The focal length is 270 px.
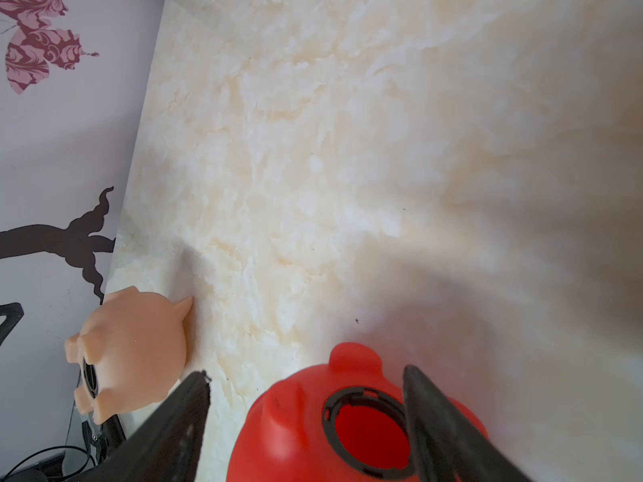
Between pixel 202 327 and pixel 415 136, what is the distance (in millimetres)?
289

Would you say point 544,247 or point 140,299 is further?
point 140,299

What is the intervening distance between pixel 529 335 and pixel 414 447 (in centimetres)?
9.0

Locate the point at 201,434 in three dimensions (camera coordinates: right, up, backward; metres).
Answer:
(-0.041, -0.061, -0.091)

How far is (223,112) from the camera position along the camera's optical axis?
1.053 feet

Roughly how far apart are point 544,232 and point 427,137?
0.262ft

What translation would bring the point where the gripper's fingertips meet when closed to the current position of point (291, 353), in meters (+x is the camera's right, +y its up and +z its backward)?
(-0.020, -0.040, -0.133)

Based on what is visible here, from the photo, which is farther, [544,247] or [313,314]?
[313,314]

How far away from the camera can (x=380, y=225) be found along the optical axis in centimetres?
19.1

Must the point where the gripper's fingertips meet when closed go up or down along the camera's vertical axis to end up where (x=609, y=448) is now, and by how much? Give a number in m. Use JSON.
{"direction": "down", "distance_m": 0.033}

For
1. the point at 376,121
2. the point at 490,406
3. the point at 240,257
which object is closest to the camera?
the point at 490,406

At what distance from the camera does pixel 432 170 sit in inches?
6.82

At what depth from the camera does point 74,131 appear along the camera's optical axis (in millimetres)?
471

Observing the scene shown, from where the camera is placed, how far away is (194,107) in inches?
14.43

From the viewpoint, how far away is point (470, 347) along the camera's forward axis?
0.16 m

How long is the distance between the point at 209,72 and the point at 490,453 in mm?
429

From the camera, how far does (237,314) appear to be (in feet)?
0.90

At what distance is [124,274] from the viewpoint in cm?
47.6

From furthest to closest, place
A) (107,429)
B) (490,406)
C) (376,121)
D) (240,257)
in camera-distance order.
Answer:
(107,429), (240,257), (376,121), (490,406)

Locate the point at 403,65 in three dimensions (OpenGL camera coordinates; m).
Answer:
(0.056, 0.114, -0.189)

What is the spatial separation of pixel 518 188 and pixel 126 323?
333 millimetres

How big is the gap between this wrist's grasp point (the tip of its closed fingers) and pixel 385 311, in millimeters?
100

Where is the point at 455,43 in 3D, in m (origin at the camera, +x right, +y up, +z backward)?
(0.083, 0.115, -0.171)

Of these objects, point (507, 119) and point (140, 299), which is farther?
point (140, 299)

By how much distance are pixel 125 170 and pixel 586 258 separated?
0.70 metres

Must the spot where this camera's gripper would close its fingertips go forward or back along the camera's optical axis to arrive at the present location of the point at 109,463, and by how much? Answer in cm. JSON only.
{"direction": "back", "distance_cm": 3.8}

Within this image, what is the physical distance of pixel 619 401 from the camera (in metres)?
0.12
